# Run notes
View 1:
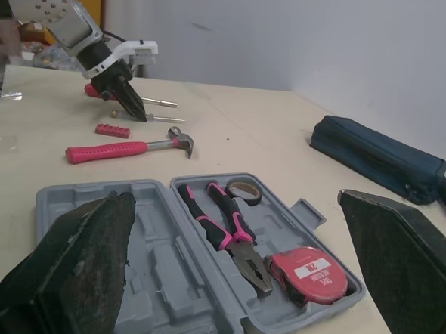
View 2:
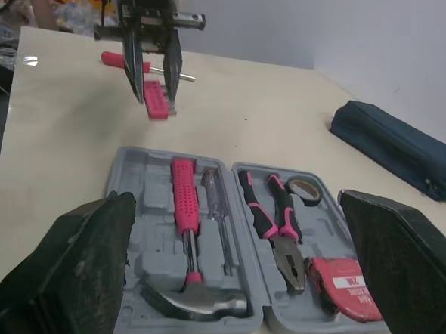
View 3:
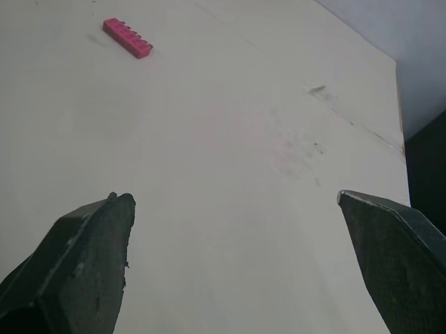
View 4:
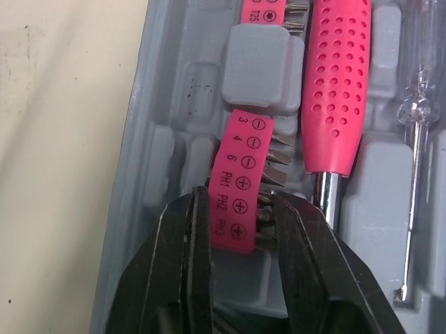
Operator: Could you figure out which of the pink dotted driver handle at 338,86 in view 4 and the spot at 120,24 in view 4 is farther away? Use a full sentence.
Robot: Between the spot at 120,24 in view 4 and the pink dotted driver handle at 338,86 in view 4, the one that lies farther from the camera is the spot at 120,24 in view 4.
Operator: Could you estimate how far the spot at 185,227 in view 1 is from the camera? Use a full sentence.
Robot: Along the camera's viewing axis, the spot at 185,227 in view 1 is 269 millimetres out.
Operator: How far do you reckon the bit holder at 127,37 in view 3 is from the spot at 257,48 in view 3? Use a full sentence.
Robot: distance from the bit holder at 127,37 in view 3 to the spot at 257,48 in view 3 is roughly 181 millimetres
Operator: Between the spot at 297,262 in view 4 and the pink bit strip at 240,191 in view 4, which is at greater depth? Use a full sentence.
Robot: Seen from the camera, of the spot at 297,262 in view 4 and the pink bit strip at 240,191 in view 4 the further one is the pink bit strip at 240,191 in view 4.
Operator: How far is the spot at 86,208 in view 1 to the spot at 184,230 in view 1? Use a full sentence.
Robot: From the spot at 86,208 in view 1 to the spot at 184,230 in view 1 it is 195 millimetres.
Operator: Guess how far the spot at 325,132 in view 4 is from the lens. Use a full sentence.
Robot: The range from the camera to the spot at 325,132 in view 4 is 98 millimetres.
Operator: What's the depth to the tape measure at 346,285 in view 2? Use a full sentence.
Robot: In camera coordinates, the tape measure at 346,285 in view 2 has a depth of 238 millimetres.
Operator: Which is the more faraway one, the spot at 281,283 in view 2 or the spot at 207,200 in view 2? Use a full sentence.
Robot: Looking at the spot at 281,283 in view 2 and the spot at 207,200 in view 2, the one further back is the spot at 207,200 in view 2.
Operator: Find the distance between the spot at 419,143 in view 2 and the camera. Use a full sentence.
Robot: The depth of the spot at 419,143 in view 2 is 524 millimetres.
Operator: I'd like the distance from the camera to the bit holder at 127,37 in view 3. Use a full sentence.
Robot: The bit holder at 127,37 in view 3 lies at roughly 262 millimetres from the camera.
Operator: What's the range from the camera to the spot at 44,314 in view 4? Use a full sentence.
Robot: The range from the camera to the spot at 44,314 in view 4 is 113 millimetres.
